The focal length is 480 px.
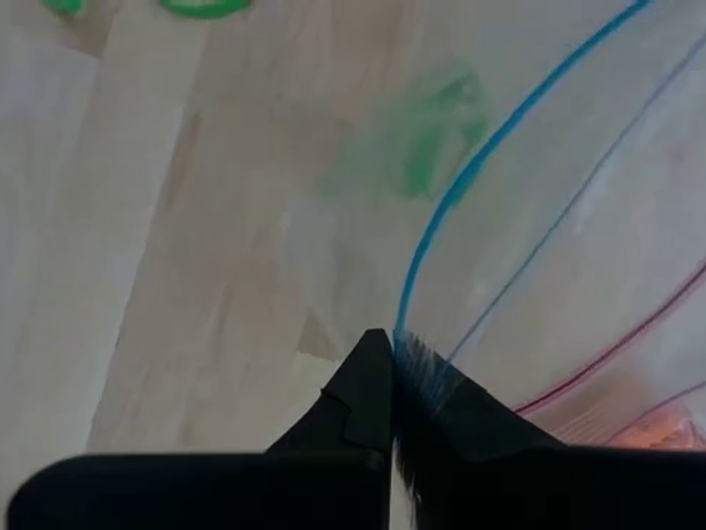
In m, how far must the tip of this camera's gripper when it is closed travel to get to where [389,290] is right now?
0.141

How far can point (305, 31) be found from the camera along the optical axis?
23.2cm

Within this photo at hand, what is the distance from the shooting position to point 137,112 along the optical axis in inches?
8.79

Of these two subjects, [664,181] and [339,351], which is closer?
[339,351]

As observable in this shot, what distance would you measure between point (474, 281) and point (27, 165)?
227 mm

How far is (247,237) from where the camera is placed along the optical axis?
236 millimetres

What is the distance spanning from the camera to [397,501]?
25.6cm

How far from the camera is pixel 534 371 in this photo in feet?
0.872

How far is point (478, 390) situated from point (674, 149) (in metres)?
0.267

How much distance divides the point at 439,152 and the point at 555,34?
8.8 centimetres

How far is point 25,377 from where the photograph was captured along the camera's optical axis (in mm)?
224

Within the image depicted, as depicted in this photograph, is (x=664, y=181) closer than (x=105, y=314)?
No

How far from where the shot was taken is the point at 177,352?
0.770 feet

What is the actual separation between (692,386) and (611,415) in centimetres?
5.3

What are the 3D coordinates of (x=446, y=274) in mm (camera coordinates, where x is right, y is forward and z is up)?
(49, 254, -5)

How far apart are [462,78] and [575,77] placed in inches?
2.48

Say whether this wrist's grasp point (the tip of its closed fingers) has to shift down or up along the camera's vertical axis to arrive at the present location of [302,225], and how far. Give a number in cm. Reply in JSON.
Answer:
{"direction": "up", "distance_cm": 3.9}

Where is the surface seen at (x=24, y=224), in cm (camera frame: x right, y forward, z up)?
(-15.5, 21.9, 1.9)

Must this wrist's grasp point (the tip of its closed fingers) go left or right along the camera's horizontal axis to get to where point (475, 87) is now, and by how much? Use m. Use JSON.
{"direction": "right", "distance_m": 0.056}

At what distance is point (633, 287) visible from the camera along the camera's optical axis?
27.1 cm

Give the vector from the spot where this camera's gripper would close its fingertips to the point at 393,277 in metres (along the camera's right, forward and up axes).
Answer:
(0.013, 0.140, 0.012)

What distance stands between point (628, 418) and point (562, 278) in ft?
0.305

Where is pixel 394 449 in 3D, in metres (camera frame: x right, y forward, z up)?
(0.008, 0.088, -0.034)

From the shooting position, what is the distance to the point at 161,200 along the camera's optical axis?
228 mm

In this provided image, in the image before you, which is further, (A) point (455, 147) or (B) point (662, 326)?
(B) point (662, 326)
